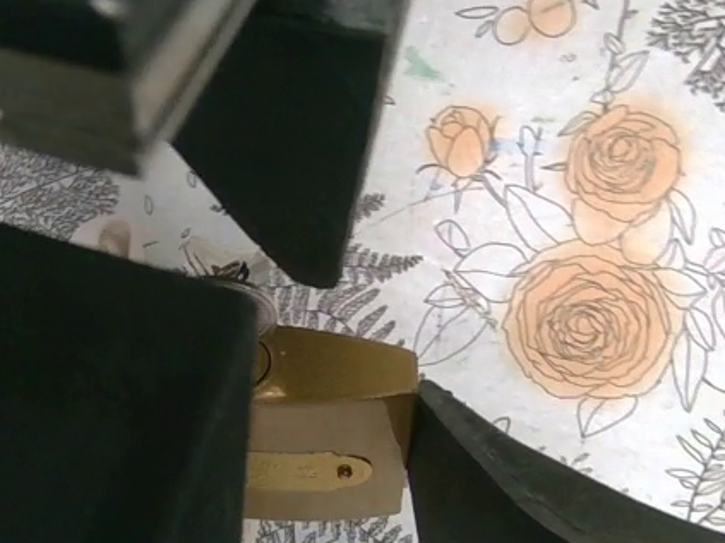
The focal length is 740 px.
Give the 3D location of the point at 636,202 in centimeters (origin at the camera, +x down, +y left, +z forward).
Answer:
(-1.7, -6.7, 19.6)

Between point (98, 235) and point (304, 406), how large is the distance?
0.123 metres

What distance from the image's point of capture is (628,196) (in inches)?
7.74

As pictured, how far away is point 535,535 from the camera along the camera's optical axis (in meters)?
0.080

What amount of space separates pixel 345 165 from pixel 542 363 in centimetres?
10.0

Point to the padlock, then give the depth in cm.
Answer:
[324, 437], 12.8 cm

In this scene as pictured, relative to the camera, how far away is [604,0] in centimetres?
19.9

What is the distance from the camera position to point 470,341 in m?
0.201

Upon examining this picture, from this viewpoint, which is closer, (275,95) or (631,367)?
(275,95)

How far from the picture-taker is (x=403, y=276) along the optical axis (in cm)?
20.4

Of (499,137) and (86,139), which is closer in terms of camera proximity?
(86,139)

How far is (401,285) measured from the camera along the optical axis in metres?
0.204

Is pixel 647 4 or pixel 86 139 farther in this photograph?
pixel 647 4

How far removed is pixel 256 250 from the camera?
0.210 metres

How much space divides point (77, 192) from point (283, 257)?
108 mm

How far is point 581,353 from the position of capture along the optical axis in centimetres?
19.7

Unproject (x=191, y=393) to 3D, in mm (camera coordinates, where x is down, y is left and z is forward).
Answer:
(7, 10, 40)

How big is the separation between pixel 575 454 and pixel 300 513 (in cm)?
8.6
